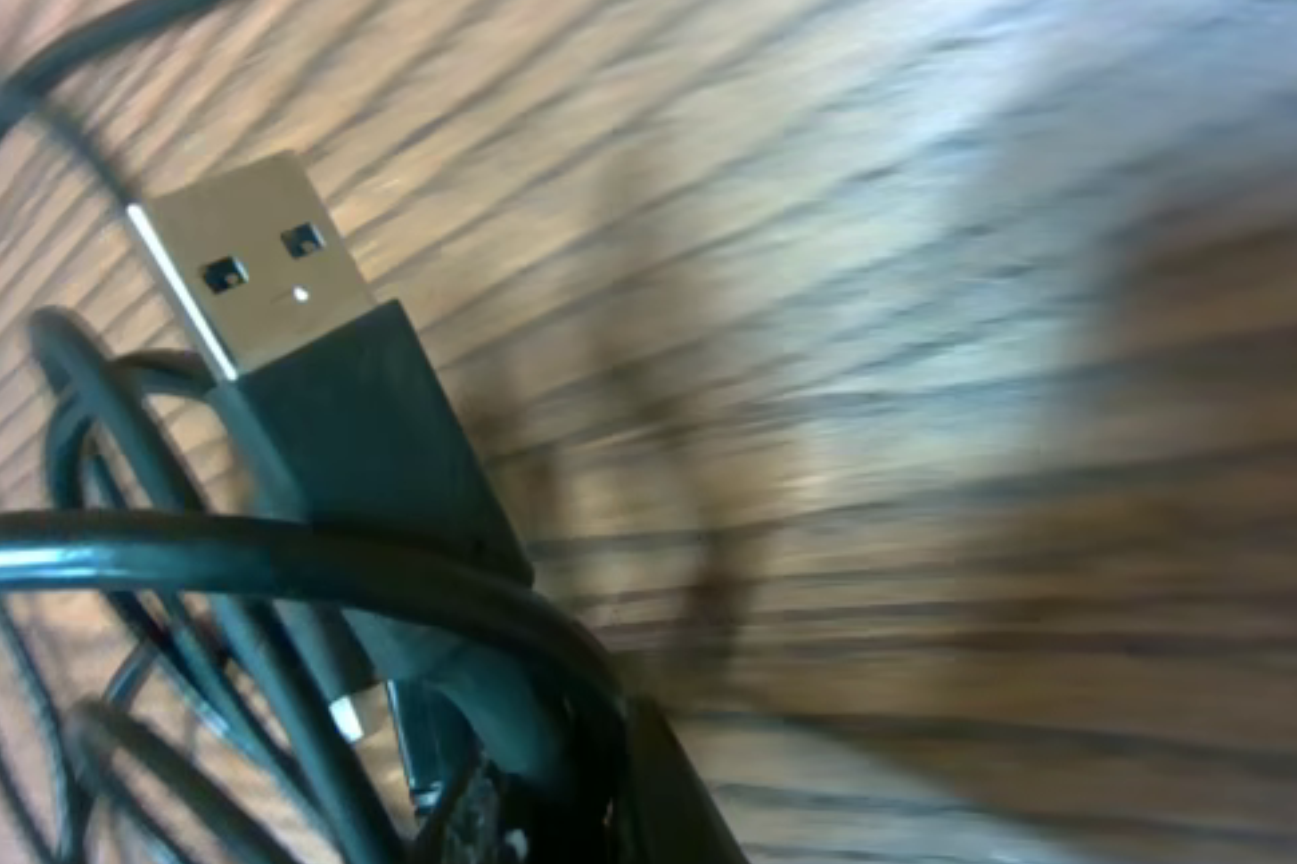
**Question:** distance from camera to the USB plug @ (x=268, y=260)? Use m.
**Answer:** 0.080 m.

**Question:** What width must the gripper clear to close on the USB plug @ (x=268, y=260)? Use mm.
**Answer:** 16 mm.

